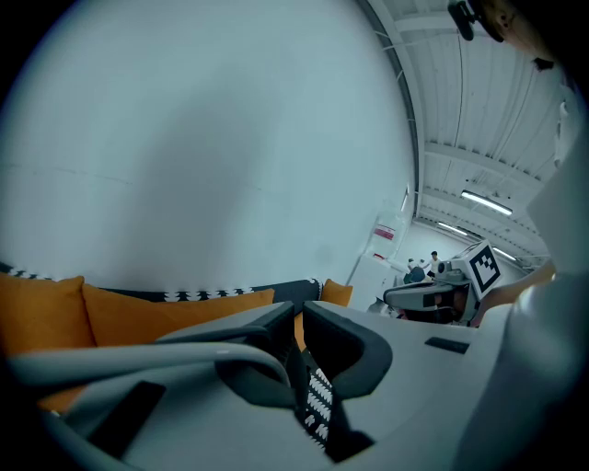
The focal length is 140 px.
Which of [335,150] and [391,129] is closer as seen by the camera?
[335,150]

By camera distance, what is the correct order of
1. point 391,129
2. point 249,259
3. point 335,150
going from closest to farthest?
point 249,259
point 335,150
point 391,129

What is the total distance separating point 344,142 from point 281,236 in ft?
1.799

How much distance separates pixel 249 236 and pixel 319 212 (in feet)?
1.149

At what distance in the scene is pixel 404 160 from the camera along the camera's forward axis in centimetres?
145.9

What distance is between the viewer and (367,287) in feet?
3.825

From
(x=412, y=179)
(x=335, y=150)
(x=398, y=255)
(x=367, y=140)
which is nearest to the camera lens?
(x=335, y=150)

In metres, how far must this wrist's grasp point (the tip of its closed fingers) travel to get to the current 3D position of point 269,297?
0.358

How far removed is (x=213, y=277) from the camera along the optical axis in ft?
1.338

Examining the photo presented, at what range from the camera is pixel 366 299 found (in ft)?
3.800

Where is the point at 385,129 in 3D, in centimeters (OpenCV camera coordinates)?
(71.4, -84.9, 82.6)

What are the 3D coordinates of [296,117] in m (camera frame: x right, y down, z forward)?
(0.005, -0.399, 0.383)

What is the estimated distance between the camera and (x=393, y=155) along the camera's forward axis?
1.098 meters

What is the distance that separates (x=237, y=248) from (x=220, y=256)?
0.061m

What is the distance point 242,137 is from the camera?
1.037ft

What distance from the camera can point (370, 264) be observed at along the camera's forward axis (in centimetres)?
116.8

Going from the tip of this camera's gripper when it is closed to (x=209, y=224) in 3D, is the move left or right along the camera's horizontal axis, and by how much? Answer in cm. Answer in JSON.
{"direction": "left", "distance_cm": 24.9}

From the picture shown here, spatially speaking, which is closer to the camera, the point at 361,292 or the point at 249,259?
the point at 249,259

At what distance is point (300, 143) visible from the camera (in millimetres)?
436

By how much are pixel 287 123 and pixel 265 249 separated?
0.447m

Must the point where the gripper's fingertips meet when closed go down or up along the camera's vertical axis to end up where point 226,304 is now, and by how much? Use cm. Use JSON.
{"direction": "down", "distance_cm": 12.5}

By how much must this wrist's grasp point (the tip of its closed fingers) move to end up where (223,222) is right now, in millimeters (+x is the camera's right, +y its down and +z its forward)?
(-217, -92, 265)

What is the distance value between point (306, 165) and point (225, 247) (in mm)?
410

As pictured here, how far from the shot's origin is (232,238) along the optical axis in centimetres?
41.2

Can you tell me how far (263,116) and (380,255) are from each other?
51.99 inches

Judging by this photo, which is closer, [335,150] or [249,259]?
[249,259]

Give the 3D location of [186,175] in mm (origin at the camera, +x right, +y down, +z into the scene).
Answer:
(-263, -146, 268)
